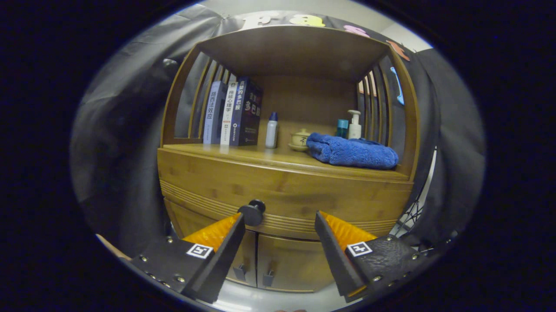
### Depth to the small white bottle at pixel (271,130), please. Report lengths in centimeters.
45.6 centimetres

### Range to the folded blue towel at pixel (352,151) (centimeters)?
21.6 centimetres

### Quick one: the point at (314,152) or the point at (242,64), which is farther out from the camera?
The point at (242,64)

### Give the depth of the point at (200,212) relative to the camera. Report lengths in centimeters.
24.0 centimetres

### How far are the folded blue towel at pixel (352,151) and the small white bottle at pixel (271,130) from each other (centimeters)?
30.1 centimetres

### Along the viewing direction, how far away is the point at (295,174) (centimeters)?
19.5 centimetres

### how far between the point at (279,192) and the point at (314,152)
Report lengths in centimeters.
14.0 centimetres

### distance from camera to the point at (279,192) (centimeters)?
20.2 centimetres

